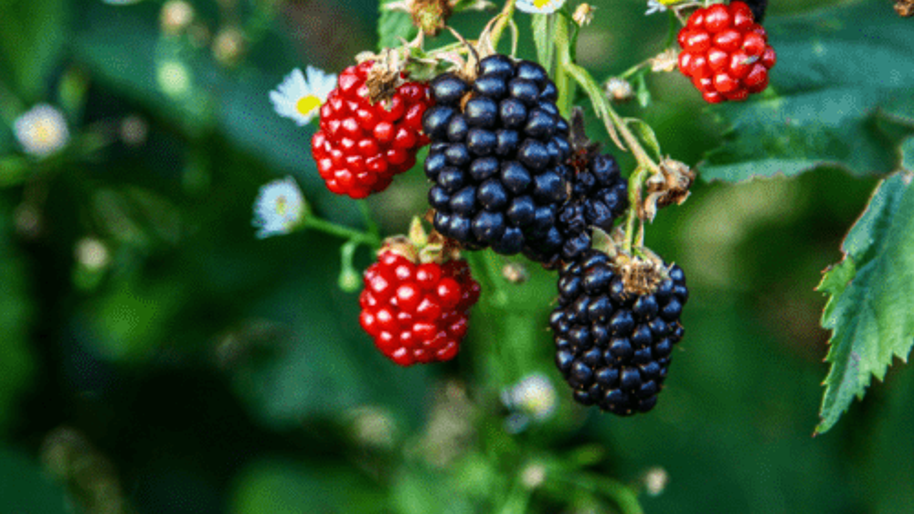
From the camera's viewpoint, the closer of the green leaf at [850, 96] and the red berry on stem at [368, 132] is the red berry on stem.
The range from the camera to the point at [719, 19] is 5.7 inches.
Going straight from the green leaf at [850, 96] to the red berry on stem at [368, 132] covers 2.8 inches.
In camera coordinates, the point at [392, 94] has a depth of 5.7 inches.
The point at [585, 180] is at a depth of 5.6 inches.
